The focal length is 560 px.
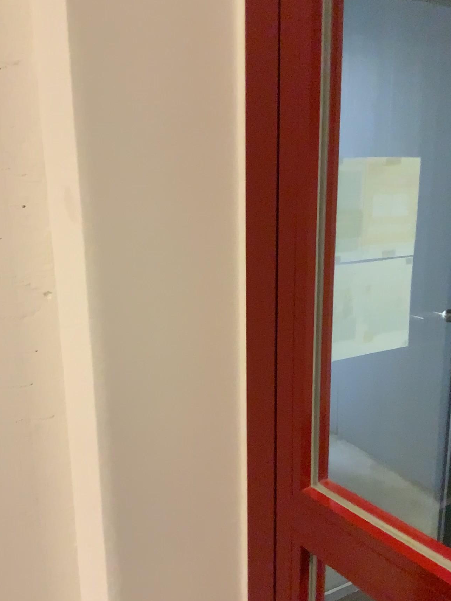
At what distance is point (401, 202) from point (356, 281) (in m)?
0.28

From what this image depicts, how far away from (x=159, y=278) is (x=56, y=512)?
40 centimetres

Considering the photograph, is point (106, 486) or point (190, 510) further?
point (190, 510)

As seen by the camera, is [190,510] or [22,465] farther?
[190,510]

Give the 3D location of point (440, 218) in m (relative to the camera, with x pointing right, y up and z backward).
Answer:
(0.53, 0.20, -1.38)

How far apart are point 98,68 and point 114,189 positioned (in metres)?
0.14

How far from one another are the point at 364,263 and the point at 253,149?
3.21 feet

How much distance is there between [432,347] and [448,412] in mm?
634

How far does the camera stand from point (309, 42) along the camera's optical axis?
70 centimetres

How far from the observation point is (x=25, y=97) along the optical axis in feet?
2.40

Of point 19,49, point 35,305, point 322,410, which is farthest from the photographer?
point 322,410

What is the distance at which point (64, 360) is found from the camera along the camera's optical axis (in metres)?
0.82

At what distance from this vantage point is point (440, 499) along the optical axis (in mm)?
2044

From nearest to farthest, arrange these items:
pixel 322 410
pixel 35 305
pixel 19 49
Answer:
1. pixel 19 49
2. pixel 35 305
3. pixel 322 410

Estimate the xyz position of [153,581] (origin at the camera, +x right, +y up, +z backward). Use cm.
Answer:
(-11, -44, -87)

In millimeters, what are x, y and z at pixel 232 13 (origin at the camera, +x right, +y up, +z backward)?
(10, 403, -786)

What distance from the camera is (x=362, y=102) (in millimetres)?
2936

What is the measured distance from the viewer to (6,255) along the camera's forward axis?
0.75 metres

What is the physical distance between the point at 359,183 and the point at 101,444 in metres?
1.20

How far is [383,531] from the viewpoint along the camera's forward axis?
28.0 inches

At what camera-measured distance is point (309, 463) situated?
83 cm

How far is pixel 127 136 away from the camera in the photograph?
2.35 ft

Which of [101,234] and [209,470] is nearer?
[101,234]
